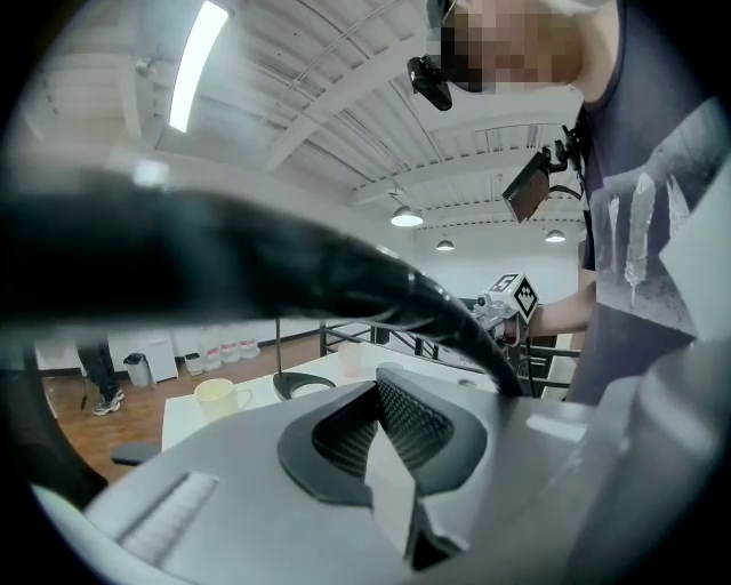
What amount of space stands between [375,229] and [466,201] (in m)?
2.209

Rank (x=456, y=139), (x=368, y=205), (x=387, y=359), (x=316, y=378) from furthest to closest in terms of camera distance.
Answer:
(x=368, y=205) > (x=456, y=139) > (x=387, y=359) > (x=316, y=378)

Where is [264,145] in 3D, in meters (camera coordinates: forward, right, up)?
(1.832, -1.520, 2.104)

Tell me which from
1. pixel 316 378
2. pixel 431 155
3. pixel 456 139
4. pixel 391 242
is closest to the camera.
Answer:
pixel 316 378

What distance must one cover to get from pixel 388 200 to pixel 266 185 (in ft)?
8.177

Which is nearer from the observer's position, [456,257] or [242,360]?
[242,360]

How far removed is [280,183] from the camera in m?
2.274

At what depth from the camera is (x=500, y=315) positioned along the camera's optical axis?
0.784ft

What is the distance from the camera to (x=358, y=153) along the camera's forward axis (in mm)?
2130

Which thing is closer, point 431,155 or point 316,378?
point 316,378

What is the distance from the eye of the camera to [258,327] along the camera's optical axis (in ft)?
7.303

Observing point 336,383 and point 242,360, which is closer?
point 336,383

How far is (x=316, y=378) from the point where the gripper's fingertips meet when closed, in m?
0.468

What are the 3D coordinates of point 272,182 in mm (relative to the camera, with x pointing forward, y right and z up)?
(2181, -1478, 1655)

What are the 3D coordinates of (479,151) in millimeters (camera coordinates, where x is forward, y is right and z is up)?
(1774, 1540, 1948)

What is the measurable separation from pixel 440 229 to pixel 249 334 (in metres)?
5.537

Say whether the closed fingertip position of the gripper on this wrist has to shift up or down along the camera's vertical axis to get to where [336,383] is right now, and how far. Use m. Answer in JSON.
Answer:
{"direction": "down", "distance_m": 0.237}

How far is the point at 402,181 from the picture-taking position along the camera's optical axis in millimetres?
2568

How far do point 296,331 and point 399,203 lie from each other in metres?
3.470

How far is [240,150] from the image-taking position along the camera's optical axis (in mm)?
1729

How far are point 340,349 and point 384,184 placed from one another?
3.081 metres

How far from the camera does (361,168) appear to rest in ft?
8.433

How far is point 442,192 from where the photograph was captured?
122.22 inches

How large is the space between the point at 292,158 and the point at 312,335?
299.7 centimetres

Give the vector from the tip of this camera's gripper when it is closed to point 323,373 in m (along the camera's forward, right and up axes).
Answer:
(0.437, -0.163, -0.231)

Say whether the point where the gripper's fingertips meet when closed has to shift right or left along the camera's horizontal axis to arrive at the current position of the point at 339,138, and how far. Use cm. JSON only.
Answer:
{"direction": "left", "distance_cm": 39.2}

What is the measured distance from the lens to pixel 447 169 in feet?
6.978
